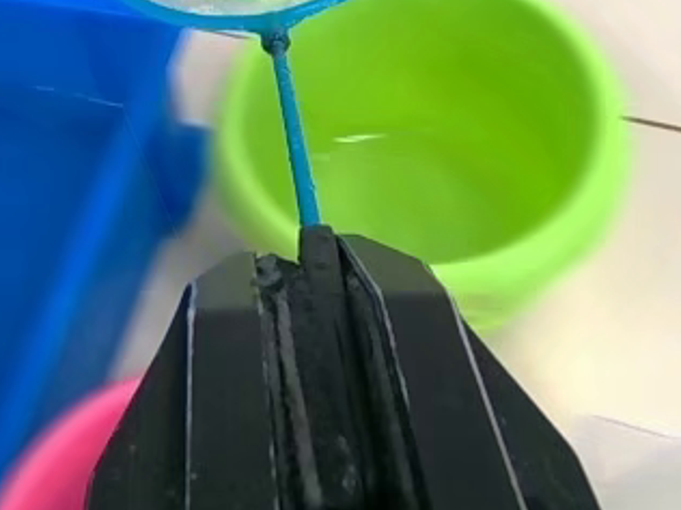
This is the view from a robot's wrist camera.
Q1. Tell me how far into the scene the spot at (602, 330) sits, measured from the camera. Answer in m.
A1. approx. 0.284 m

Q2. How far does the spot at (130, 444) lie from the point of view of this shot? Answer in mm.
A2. approx. 64 mm

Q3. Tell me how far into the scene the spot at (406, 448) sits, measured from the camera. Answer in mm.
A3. approx. 63 mm

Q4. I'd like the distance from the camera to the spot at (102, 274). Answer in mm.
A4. approx. 235 mm

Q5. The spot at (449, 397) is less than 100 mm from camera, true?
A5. yes

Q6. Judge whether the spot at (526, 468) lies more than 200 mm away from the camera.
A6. no

